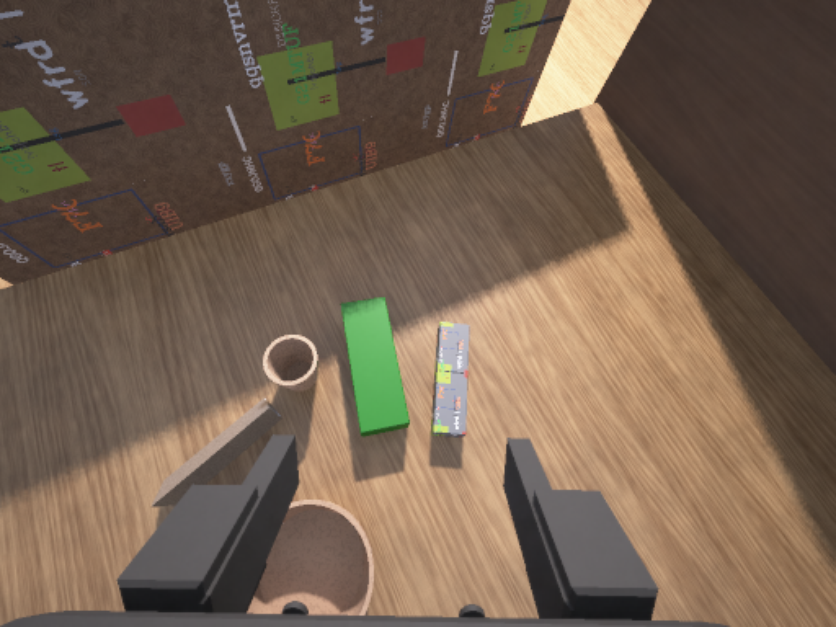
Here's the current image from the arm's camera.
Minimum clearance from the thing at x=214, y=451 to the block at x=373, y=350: 8.7 cm
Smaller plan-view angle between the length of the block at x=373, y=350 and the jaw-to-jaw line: 77°
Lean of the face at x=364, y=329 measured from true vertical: 90°
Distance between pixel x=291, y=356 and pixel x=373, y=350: 9.9 cm
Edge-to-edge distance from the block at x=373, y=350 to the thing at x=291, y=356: 3.6 cm
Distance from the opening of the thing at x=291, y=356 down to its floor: 6.4 cm
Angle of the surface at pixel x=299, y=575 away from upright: 90°
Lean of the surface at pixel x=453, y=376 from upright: 90°
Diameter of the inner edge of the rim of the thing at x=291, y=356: 4.8 cm
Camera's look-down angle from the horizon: 66°
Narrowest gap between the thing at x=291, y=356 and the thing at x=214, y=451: 2.4 cm
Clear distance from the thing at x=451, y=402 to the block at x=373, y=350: 2.8 cm
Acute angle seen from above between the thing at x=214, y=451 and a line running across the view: 45°
